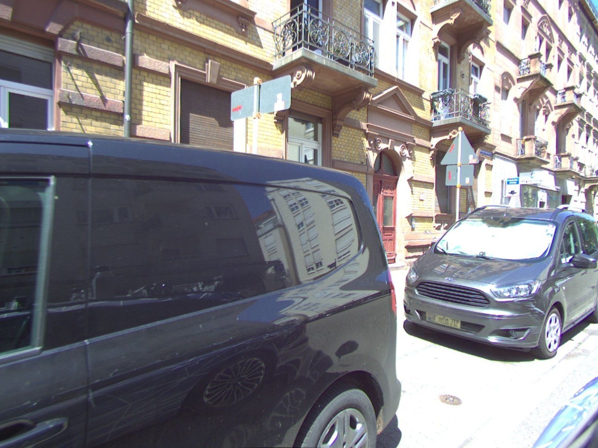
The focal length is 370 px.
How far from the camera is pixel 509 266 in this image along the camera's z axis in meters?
4.11

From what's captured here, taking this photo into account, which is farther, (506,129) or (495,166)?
(506,129)

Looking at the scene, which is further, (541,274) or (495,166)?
(495,166)

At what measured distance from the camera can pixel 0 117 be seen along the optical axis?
1071mm

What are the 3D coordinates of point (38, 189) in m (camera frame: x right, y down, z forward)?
(-0.78, -0.10, 1.07)

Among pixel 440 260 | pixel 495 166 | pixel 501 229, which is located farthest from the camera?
pixel 495 166

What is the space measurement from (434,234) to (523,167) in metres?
15.2

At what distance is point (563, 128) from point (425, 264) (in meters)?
23.2

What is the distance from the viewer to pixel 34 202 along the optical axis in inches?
40.1

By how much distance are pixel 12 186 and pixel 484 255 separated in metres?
4.66

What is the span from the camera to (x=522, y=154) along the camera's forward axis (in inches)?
663

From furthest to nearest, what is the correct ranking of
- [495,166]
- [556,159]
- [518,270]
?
[556,159] > [495,166] > [518,270]

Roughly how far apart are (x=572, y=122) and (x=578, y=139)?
1.69m

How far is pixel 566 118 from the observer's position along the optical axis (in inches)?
876

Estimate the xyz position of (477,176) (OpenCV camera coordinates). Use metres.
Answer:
(6.93, -1.81, 14.83)

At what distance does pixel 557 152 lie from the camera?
21.7 m

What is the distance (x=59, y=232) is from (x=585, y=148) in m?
32.5

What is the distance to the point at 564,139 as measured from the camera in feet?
73.9

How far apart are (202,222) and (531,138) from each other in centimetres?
1889

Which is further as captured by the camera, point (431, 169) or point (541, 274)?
point (431, 169)

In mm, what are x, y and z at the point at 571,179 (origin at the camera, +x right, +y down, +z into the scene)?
(16499, -2597, 23440)

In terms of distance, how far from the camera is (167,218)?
1.31m

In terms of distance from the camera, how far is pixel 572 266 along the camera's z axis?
14.3 feet
